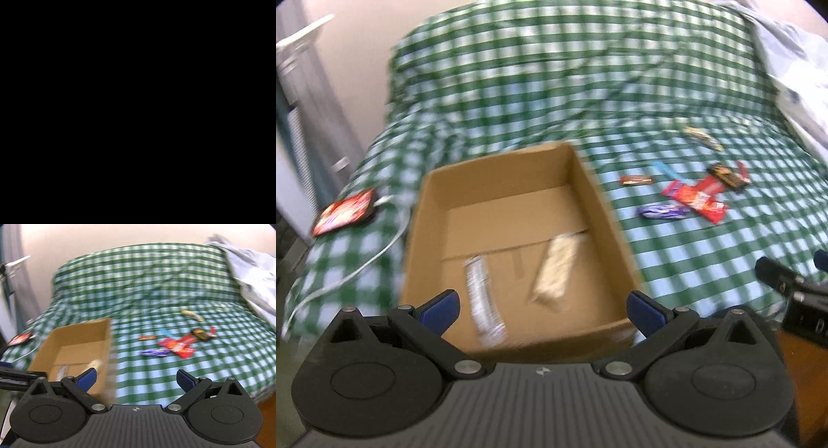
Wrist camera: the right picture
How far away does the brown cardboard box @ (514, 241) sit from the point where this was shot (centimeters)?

43.9 cm

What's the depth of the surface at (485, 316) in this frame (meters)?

0.342 m

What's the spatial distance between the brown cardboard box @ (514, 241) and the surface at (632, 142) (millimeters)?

430 mm

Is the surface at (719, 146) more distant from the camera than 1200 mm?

no

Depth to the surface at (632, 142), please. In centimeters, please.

63.3 cm

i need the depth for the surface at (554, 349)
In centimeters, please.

24.6 cm

